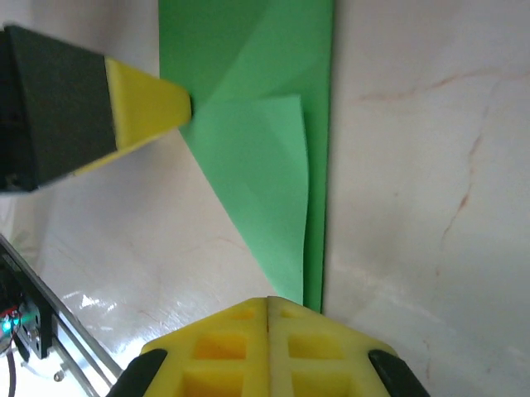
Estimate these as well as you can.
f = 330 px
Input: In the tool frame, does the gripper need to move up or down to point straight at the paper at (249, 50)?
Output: up
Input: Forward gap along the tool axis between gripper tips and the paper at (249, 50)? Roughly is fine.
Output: 7cm
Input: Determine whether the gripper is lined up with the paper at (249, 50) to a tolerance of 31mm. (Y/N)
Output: N
